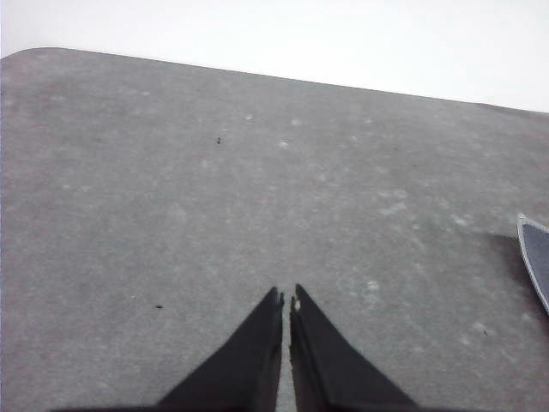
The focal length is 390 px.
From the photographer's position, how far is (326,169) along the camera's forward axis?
1.445 feet

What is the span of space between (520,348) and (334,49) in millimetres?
556

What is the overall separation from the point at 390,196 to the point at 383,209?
3.0 centimetres

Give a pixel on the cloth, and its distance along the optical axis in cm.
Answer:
[536, 257], 34.9 cm

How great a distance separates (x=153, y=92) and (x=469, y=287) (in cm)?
47.3

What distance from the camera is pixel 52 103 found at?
48.0 centimetres

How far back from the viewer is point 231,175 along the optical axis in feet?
1.311

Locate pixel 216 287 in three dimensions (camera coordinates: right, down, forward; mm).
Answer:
(-48, 57, 271)

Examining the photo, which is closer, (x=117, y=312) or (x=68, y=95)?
(x=117, y=312)

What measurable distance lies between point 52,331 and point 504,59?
77.0cm

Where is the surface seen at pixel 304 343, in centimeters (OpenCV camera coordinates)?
(0.4, 3.2, 8.9)

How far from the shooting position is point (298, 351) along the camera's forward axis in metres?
0.093

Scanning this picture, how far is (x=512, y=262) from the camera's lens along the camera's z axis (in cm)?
34.4

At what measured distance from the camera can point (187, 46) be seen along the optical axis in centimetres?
67.2

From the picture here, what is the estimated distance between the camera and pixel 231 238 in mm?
317

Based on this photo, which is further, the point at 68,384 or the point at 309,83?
the point at 309,83

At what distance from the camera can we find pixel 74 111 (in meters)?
0.472

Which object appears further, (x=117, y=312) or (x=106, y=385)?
(x=117, y=312)
